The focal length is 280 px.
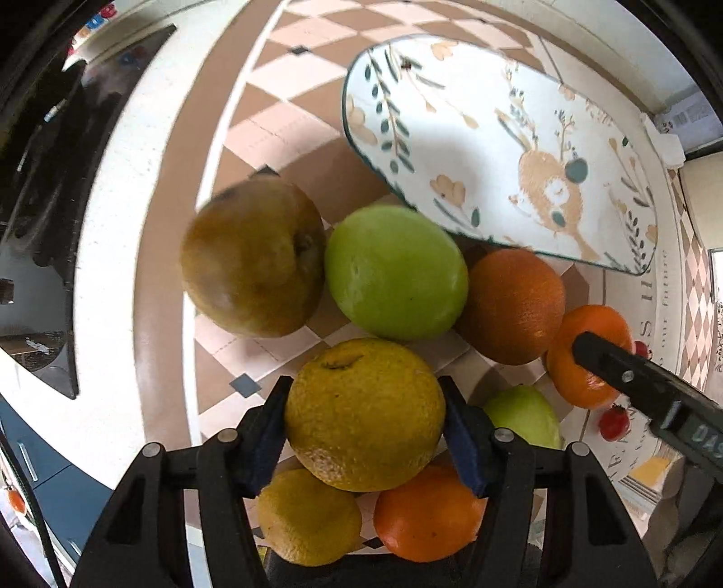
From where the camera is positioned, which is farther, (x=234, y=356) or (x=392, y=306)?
(x=234, y=356)

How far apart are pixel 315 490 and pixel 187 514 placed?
5.85 inches

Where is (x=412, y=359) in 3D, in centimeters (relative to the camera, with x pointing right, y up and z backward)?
(1.8, -1.9, -9.9)

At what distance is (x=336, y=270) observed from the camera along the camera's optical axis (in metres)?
0.104

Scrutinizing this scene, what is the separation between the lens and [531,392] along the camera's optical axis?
0.130 metres

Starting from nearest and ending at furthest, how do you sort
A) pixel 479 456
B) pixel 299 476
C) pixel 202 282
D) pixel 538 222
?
pixel 479 456
pixel 202 282
pixel 299 476
pixel 538 222

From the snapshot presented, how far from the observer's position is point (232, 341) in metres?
0.148

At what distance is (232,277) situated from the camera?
0.295ft

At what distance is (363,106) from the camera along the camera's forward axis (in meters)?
0.135

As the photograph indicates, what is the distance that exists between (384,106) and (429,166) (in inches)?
1.95

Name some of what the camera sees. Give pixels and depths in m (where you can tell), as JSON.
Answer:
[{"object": "brown pear", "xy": [253, 258]}, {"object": "green apple", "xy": [396, 272], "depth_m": 0.095}, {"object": "yellow-green citrus", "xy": [362, 416], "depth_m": 0.080}, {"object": "small yellow citrus", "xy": [307, 516], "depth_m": 0.108}, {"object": "oval plate", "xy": [497, 113], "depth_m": 0.144}]

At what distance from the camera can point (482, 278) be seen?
0.361 ft

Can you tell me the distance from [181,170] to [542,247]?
0.233m

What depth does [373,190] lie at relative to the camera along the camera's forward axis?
0.149 metres

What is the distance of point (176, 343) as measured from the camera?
14.5 centimetres

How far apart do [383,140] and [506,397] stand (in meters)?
0.159

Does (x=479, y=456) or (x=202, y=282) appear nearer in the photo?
(x=479, y=456)

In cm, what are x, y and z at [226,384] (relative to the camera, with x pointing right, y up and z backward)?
(-8.3, -4.6, -14.8)
